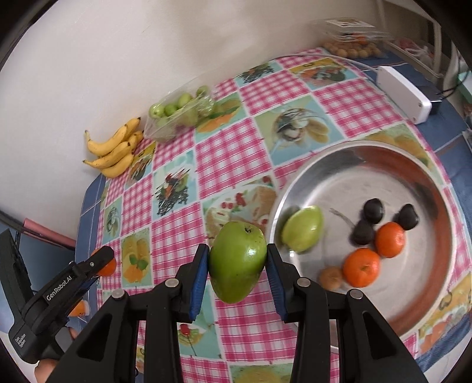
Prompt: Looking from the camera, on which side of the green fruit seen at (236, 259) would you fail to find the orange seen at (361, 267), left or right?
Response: Left

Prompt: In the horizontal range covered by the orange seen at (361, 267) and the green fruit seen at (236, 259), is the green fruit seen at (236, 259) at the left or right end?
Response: Left

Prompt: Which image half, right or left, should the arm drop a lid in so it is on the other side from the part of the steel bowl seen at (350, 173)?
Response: Left

